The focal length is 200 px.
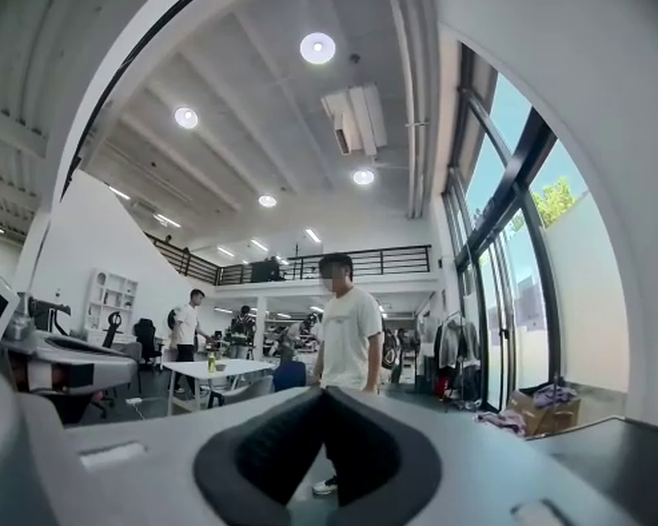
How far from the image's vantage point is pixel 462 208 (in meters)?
3.152

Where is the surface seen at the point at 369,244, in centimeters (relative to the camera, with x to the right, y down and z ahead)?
(109.3, -50.2, 548.7)

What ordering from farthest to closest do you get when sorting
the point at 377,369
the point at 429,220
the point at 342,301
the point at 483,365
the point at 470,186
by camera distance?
the point at 429,220
the point at 470,186
the point at 483,365
the point at 342,301
the point at 377,369

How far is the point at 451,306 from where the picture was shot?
11.474 feet

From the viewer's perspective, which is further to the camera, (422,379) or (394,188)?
(394,188)

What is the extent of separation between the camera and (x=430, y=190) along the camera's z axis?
14.457 feet

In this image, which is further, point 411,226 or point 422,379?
point 411,226

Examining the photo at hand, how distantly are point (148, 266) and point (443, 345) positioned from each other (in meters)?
5.861

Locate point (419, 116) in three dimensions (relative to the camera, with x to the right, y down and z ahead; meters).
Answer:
(1.551, -2.569, 3.003)

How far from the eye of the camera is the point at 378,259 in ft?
17.426

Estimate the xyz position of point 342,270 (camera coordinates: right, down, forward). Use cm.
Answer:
(8.6, 4.6, 129.0)

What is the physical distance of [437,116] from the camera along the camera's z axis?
274.9 cm

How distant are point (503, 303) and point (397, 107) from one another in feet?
12.103

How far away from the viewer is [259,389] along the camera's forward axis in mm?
1265

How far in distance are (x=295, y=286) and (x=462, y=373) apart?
449.2 cm

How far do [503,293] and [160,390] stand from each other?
4957 mm

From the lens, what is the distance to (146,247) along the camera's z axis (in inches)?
136.62

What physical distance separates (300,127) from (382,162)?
1988mm

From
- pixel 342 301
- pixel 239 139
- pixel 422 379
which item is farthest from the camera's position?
pixel 239 139

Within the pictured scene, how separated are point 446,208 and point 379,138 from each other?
2128mm

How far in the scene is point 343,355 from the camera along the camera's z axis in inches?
42.50

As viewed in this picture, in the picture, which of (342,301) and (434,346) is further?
(434,346)

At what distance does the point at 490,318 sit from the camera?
2.285 meters
